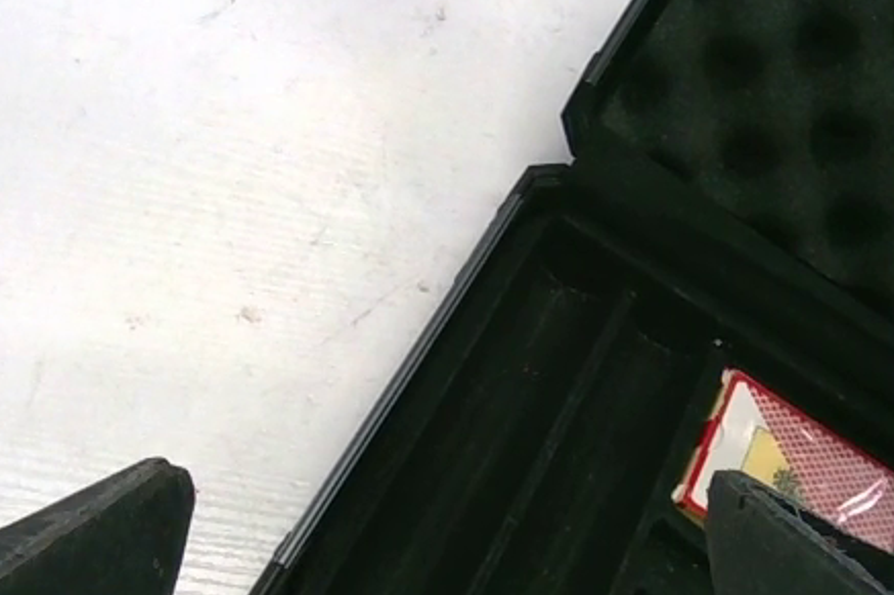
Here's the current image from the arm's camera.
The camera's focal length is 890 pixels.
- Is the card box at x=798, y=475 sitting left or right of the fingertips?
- For the card box at x=798, y=475, it's right.
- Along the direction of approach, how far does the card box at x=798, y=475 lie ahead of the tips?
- Approximately 0.112 m.
